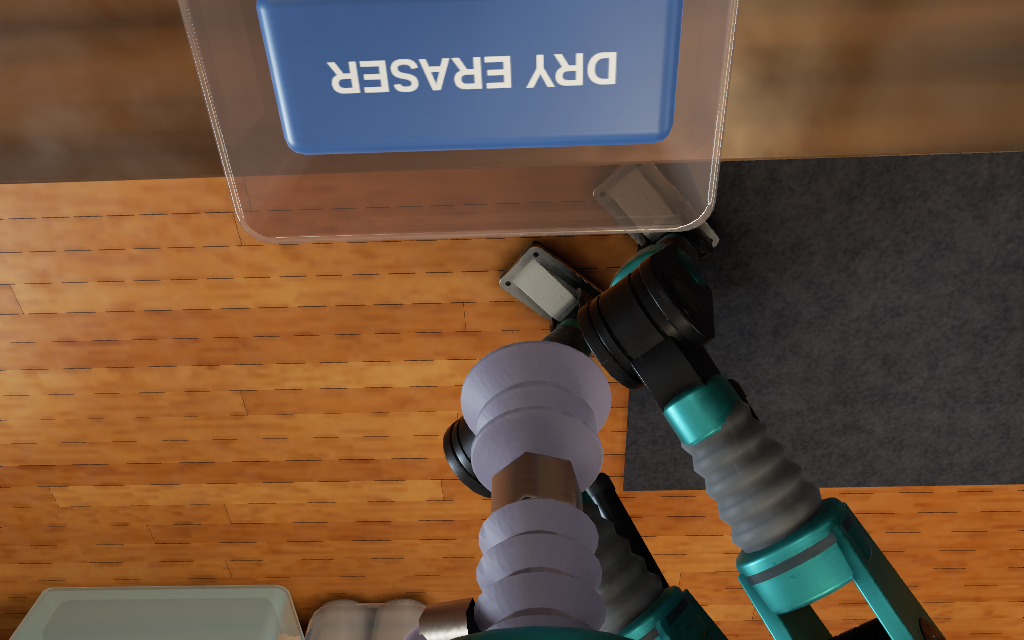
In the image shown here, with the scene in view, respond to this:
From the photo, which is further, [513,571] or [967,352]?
[967,352]

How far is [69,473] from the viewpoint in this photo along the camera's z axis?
1437 mm

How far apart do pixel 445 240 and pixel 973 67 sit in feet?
2.96

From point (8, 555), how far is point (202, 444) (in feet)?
1.92

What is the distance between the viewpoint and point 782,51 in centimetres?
28.6

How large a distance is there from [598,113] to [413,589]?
1.57 metres

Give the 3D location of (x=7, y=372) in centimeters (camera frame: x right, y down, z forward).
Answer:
(-87.9, 9.1, 130.1)

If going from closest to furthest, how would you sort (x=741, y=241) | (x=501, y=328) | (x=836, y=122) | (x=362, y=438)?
(x=836, y=122) < (x=741, y=241) < (x=501, y=328) < (x=362, y=438)

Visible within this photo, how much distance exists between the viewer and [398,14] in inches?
7.55

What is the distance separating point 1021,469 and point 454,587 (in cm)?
113.5

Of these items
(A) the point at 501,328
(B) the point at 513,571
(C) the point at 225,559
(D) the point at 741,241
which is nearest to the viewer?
(B) the point at 513,571

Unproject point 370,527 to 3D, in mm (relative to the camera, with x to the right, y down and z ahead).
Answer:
(-286, 420, 1511)

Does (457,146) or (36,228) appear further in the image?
(36,228)

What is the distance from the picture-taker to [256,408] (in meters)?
1.34

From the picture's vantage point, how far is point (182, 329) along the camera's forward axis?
1.25m

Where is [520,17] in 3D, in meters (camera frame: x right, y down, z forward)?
(0.002, -0.078, 0.192)

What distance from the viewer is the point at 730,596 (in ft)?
5.30

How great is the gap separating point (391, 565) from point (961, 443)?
113.1 cm

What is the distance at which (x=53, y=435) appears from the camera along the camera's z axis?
138.3cm

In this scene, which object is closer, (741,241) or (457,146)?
(457,146)

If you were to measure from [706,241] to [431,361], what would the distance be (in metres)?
0.51

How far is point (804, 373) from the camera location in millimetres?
1271

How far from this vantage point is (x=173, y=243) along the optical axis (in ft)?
3.79
